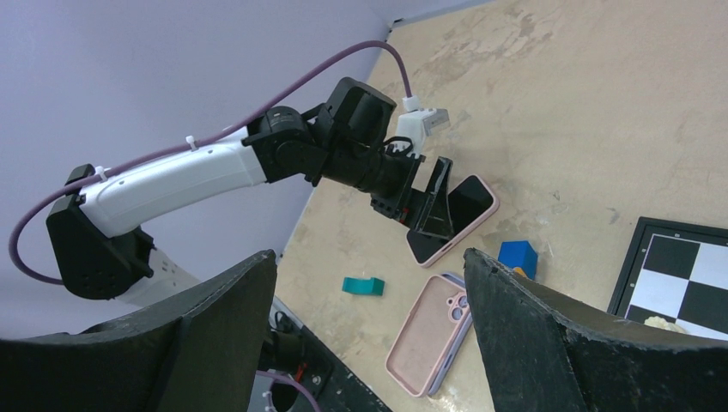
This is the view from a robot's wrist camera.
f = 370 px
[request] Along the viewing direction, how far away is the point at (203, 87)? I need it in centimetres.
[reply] about 76.9 cm
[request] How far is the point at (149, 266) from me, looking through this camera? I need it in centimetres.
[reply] about 44.1 cm
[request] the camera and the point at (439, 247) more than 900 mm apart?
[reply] no
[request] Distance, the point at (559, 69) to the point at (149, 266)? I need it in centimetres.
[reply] about 60.3 cm
